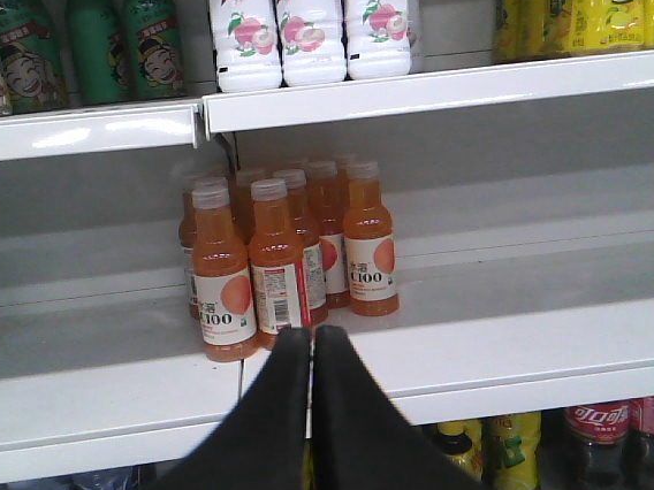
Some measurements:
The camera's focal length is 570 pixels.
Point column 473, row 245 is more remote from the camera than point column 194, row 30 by 15 centimetres.
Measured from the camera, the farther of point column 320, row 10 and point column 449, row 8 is point column 449, row 8.
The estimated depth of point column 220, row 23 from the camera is 53 centimetres.
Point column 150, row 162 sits 81 centimetres from the camera.
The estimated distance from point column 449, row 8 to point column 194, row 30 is 35 centimetres.
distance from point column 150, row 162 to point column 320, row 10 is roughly 39 centimetres
